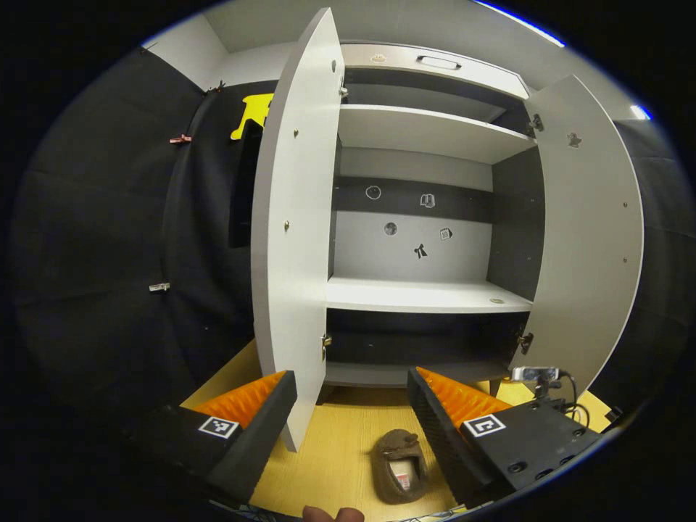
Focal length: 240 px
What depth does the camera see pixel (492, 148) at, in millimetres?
Approximately 473 mm
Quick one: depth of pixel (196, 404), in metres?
Approximately 0.377 m
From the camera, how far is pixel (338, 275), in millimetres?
Approximately 655 mm
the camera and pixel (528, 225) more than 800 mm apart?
No
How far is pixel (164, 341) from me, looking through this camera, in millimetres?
Approximately 684 mm
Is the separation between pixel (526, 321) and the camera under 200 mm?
No
